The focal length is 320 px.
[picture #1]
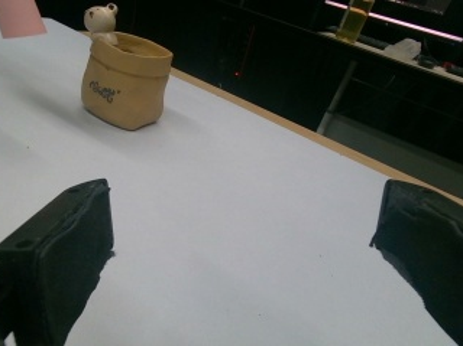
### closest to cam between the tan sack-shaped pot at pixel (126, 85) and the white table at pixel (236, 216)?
The white table

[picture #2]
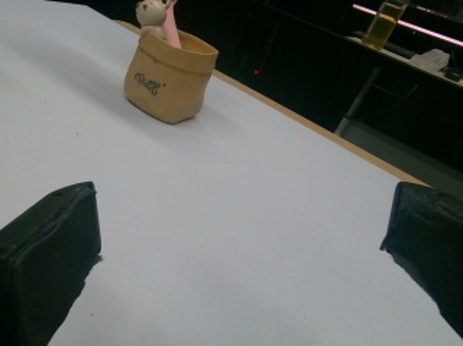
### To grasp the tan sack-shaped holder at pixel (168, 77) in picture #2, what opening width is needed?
~8 cm

